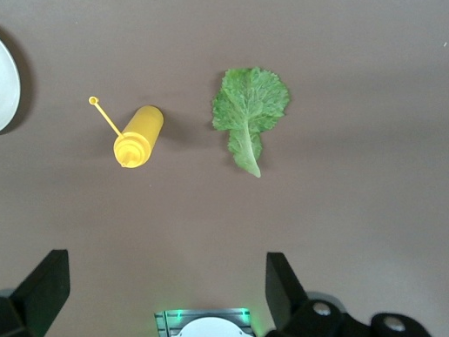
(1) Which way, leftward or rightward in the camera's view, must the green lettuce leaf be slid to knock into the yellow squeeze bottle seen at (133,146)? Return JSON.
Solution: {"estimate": "leftward"}
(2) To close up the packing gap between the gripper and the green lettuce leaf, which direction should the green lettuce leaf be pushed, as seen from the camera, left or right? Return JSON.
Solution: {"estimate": "left"}
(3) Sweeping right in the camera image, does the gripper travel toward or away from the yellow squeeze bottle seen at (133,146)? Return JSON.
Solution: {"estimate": "away from"}
